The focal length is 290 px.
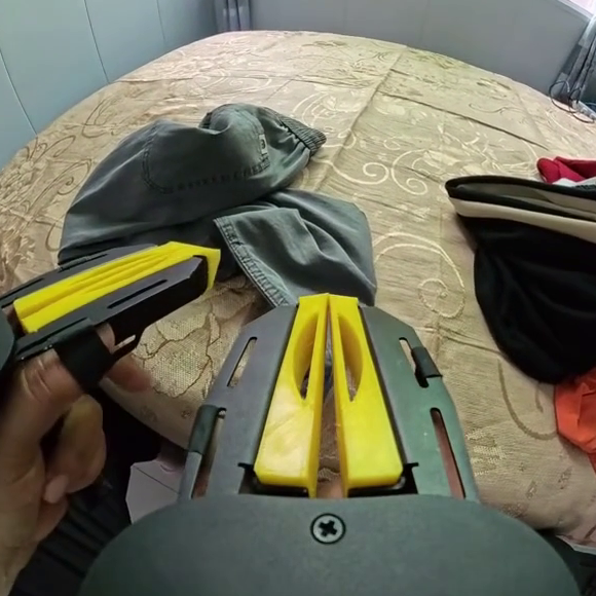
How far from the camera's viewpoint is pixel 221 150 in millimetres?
408

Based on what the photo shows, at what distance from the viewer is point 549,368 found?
0.971ft

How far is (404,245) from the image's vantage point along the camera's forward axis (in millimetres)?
453

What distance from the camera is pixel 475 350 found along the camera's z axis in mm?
350

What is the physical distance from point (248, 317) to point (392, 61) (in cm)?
138.1

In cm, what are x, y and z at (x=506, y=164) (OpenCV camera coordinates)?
(54.0, -36.6, 59.3)

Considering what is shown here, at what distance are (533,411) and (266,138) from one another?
0.630 meters

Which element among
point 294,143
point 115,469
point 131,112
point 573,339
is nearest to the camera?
point 573,339

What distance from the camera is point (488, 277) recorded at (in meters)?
0.390

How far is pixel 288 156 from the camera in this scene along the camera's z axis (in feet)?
1.727

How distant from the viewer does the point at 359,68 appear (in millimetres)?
937

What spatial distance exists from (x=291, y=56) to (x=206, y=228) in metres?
1.132

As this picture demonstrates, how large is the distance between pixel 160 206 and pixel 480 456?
0.583 metres

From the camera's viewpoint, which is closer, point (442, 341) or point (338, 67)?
point (442, 341)

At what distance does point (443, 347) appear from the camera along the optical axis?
355mm

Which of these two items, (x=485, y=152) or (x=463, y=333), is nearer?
(x=463, y=333)

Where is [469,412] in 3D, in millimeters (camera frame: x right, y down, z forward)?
(215, 146, 306)

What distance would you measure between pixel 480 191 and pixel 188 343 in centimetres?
52.4

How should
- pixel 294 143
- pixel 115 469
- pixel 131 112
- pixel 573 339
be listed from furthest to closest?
pixel 131 112
pixel 294 143
pixel 115 469
pixel 573 339

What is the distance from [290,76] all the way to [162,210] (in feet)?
2.641

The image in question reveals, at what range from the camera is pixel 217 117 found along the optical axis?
1.471 feet

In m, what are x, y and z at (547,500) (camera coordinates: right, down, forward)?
(0.320, 0.268, 0.224)

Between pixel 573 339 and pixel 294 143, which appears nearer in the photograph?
pixel 573 339
